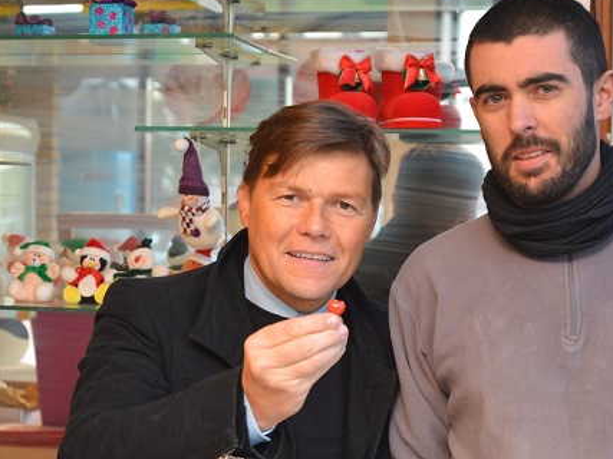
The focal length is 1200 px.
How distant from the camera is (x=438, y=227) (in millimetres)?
3210

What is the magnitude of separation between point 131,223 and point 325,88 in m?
0.82

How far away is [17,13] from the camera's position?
139 inches

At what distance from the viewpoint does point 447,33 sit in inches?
130

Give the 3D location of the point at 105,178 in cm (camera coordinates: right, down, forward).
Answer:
(-60, -15, 357)

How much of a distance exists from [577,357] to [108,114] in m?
2.17

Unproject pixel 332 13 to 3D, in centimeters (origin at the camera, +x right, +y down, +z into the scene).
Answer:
(7, -61, 337)

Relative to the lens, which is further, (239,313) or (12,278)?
(12,278)

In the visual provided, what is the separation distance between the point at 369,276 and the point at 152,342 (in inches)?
52.8

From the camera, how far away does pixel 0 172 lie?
361 cm

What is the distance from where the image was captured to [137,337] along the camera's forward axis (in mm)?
1881

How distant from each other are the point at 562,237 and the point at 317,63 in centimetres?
139

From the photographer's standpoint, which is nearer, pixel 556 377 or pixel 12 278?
pixel 556 377

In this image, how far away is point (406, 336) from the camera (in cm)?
188

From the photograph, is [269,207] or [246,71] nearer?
[269,207]

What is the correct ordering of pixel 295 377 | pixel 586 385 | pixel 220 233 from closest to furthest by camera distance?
pixel 295 377, pixel 586 385, pixel 220 233

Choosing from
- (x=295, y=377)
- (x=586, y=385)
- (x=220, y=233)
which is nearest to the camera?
(x=295, y=377)

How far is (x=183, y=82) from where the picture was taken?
3.52 metres

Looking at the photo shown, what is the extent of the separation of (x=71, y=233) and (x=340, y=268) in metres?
1.92

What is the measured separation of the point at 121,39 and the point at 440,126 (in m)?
0.92

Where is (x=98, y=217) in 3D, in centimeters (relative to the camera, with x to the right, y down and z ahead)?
(-62, -4, 356)

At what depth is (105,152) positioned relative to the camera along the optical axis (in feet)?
11.7

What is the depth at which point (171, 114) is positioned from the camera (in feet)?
11.6
